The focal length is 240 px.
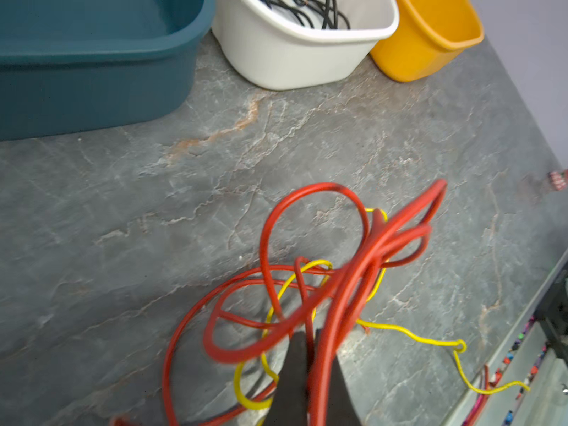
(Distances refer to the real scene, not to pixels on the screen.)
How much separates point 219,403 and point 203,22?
185mm

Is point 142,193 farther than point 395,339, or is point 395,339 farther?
point 395,339

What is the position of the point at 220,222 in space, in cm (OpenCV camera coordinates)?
(-4.1, 0.6, 16.3)

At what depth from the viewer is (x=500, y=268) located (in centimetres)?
25.6

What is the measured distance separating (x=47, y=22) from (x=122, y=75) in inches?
3.91

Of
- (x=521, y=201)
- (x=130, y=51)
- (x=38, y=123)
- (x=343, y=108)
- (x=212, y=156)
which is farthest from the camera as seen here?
(x=521, y=201)

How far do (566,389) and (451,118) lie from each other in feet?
1.06

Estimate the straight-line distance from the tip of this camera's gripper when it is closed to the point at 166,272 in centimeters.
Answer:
9.1

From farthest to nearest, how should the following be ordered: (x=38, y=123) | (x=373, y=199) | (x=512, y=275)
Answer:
(x=512, y=275)
(x=373, y=199)
(x=38, y=123)

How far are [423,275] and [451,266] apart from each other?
0.147ft

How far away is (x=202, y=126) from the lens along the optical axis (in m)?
0.18

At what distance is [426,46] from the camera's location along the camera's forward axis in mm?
232

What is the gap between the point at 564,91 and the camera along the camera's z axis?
0.42 metres

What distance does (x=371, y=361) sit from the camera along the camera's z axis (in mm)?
170

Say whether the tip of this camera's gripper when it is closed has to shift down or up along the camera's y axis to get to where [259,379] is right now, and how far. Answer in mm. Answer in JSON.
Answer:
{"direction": "down", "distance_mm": 42}

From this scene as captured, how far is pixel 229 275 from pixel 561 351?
1.250 feet

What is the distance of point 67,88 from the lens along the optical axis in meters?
0.11

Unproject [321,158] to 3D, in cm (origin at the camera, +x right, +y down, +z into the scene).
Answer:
(3.4, -4.5, 20.9)

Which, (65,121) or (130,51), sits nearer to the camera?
(130,51)

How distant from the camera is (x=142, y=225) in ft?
0.48

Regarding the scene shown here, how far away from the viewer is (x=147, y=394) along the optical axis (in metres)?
0.13

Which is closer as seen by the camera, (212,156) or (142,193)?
(142,193)

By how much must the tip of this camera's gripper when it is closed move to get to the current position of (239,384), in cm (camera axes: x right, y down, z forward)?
(-3.1, 3.9, 4.1)

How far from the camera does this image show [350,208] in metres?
0.20

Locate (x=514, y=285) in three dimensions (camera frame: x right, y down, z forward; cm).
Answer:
(27.1, 8.0, 25.8)

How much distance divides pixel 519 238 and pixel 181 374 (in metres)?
0.40

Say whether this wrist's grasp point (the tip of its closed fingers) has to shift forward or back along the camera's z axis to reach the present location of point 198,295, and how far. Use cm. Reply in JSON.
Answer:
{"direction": "forward", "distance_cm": 5.2}
